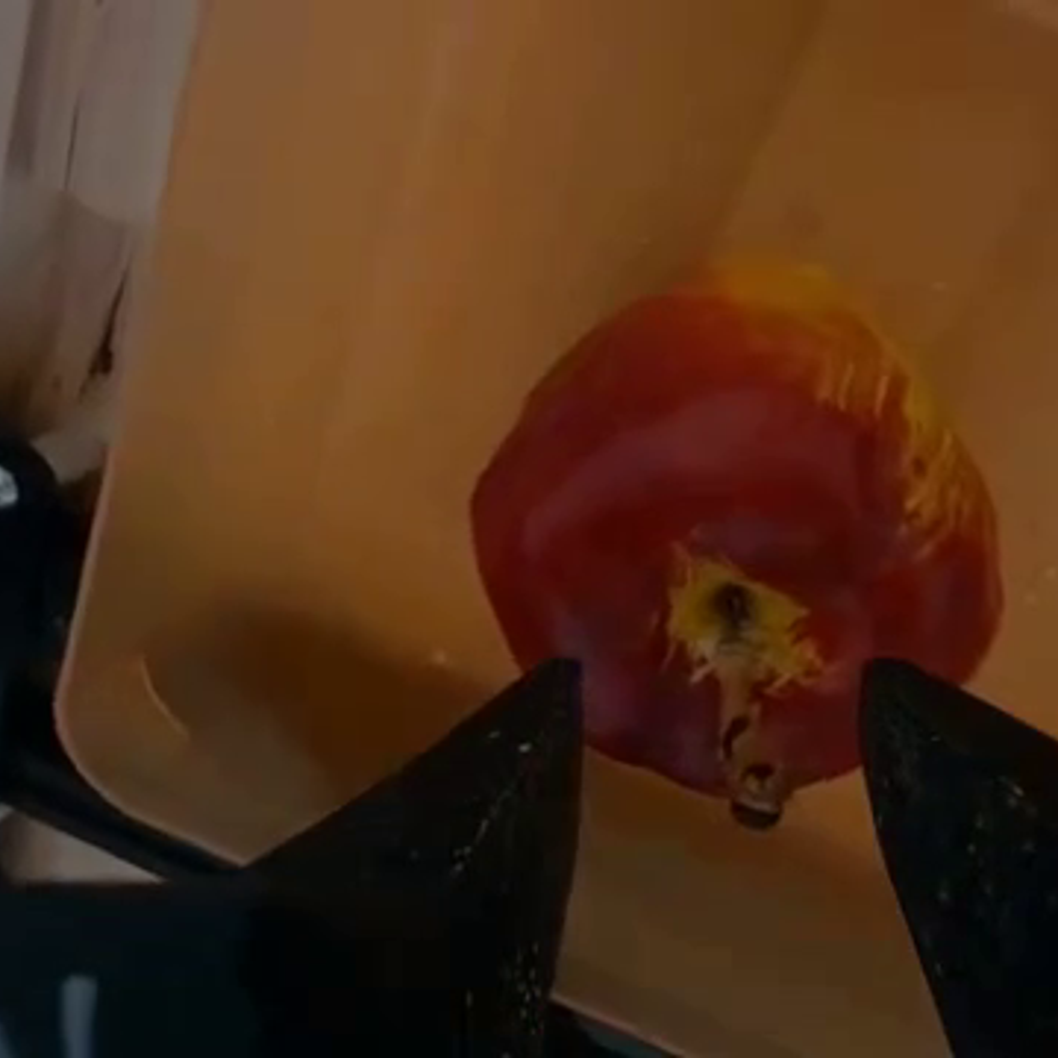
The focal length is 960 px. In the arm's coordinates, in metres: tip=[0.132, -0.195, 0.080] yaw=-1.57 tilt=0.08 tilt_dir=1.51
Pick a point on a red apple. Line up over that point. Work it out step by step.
Red apple: at (733, 504)
Going straight down, the gripper lands at: (732, 660)
Gap right in the image ≈ 0.000 m
Gap up in the image ≈ 0.020 m
Image right, in the arm's axes = (cos(yaw), sin(yaw)) = (cos(-1.57), sin(-1.57)) = (0.001, -1.000)
Image up, in the arm's axes = (-sin(yaw), cos(yaw)) = (1.000, 0.001)
Move = gap right × image right + gap up × image up = 0.000 × (0.001, -1.000) + 0.020 × (1.000, 0.001) = (0.020, 0.000) m
Target = tip + move = (0.132, -0.195) + (0.020, 0.000) = (0.152, -0.195) m
Length of the move = √(0.020² + 0.000²) = 0.02000 m
Lined up before the move (within 0.02 m)? 0.02000 ≥ 0.02, so no
